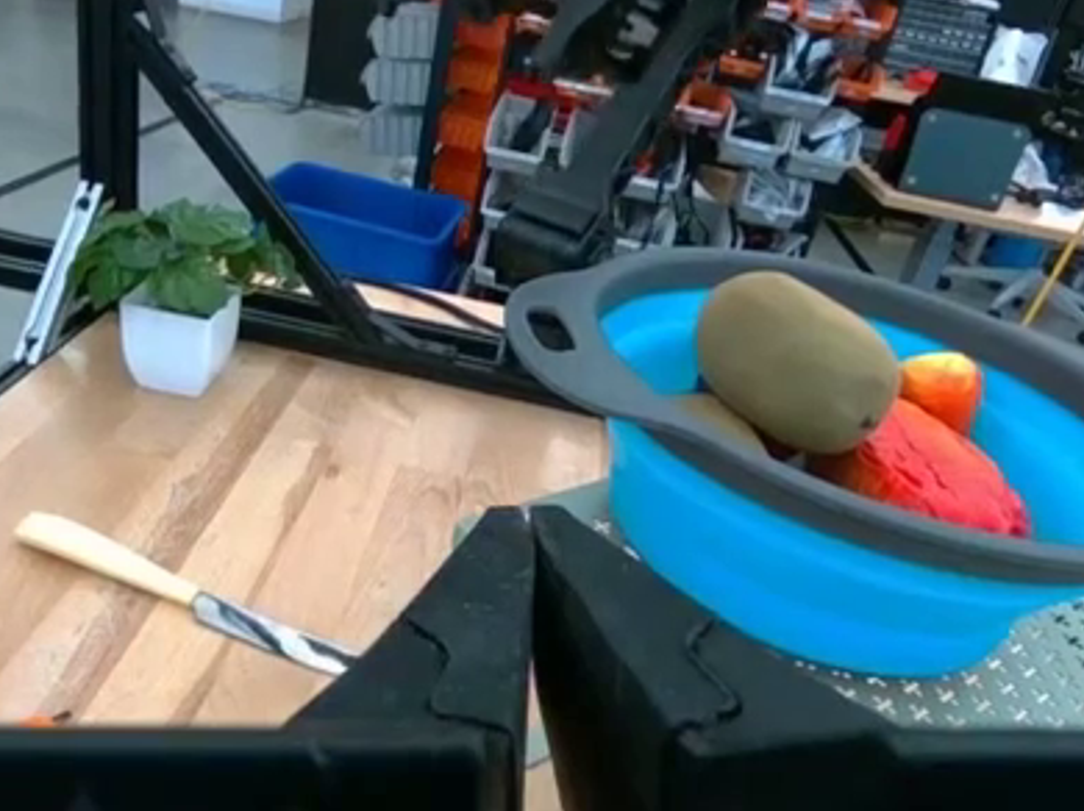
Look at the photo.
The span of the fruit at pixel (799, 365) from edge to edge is 7cm.
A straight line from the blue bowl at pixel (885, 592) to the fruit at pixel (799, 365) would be 8cm long.
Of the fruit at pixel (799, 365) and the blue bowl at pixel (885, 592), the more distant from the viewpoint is the fruit.
